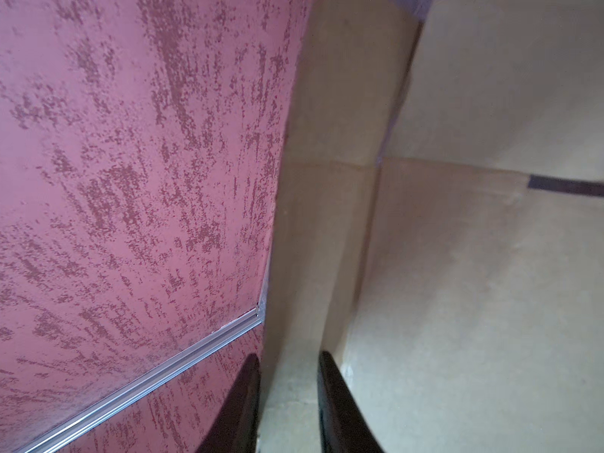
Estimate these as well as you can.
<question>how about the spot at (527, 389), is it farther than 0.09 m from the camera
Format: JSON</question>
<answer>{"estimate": true}</answer>
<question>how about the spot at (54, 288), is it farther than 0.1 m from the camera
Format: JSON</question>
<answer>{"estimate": true}</answer>
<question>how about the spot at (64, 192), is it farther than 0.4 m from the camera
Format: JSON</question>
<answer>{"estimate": false}</answer>
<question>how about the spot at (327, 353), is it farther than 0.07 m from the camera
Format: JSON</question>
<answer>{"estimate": true}</answer>
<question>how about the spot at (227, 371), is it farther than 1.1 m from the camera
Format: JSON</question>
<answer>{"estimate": false}</answer>
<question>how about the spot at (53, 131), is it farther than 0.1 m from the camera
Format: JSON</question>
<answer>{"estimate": true}</answer>
